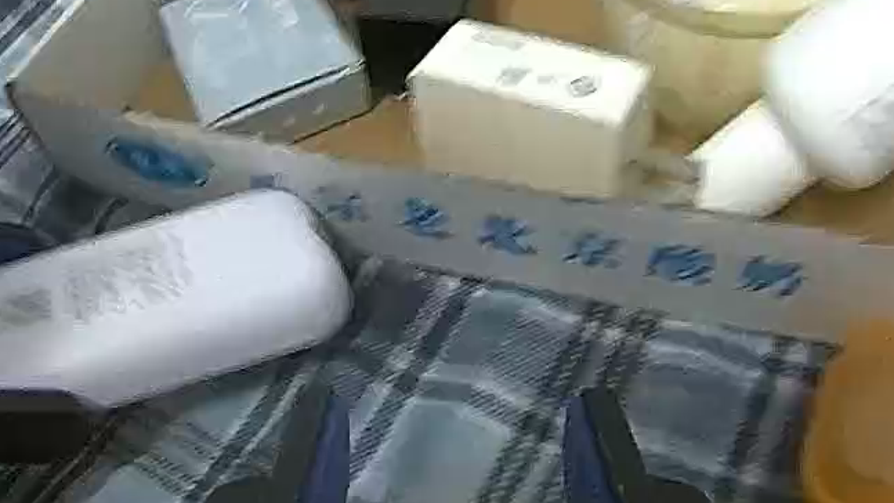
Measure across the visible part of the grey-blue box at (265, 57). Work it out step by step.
Real size ≈ 4.6 cm
Opposite edges: (186, 89), (342, 28)
Apparent size = sqrt((342 - 186)^2 + (89 - 28)^2) = 168 px
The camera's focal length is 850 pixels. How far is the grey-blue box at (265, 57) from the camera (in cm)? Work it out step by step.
Depth = focal length * real size / apparent size = 850 * 4.6 / 168 = 23.3 cm
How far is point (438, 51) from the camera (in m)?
0.18
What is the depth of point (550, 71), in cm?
17.4
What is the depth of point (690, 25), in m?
0.19
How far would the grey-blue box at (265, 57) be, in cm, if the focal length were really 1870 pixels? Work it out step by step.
Depth = focal length * real size / apparent size = 1870 * 4.6 / 168 = 51.2 cm
